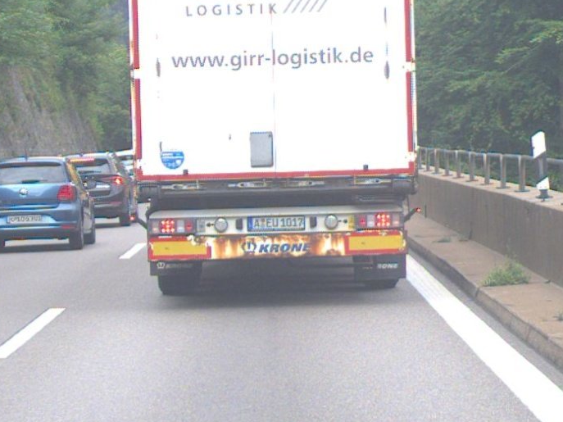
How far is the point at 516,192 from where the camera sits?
3280cm

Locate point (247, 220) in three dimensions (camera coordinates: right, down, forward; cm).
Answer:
(-29, 8, 2473)

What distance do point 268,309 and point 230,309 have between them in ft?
1.18

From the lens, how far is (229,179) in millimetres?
24423

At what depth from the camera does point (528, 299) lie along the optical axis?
23488mm

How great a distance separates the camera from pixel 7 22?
70.0 m

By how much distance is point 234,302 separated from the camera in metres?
26.0

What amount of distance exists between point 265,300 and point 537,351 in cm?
703

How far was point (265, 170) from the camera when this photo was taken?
2452 cm

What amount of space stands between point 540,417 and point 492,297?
10.9 metres

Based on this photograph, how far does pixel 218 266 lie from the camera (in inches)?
1063

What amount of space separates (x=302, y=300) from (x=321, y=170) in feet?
7.15

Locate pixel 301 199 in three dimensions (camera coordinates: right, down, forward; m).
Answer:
(0.20, -0.11, 28.01)

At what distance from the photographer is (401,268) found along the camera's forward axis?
1052 inches

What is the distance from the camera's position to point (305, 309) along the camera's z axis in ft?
81.7

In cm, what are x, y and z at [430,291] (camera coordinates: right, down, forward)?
(144, 77, 2712)
